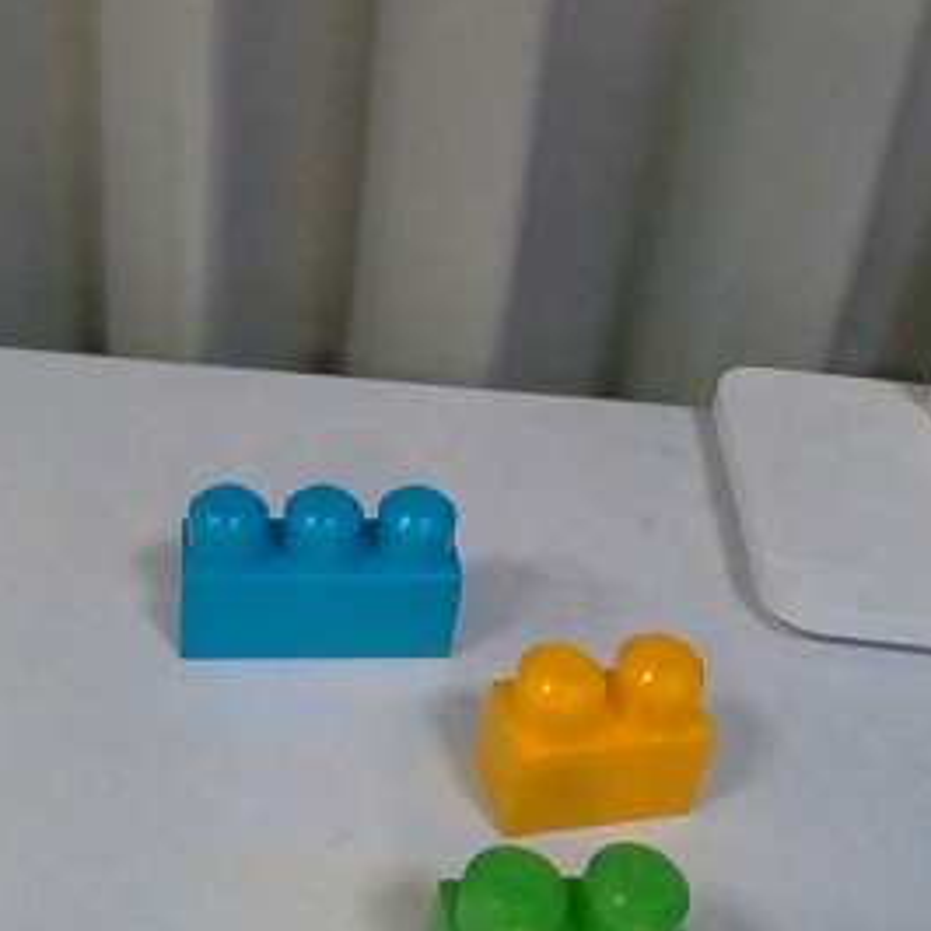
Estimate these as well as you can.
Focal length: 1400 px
Question: To get to the blue brick at (323, 579), does the yellow block at (582, 743) need to travel up or down in the frame?
a) up
b) down
Answer: a) up

Question: Imagine someone sliding the yellow block at (582, 743) over to the blue brick at (323, 579). Right or left, in the image?
a) left
b) right
Answer: a) left

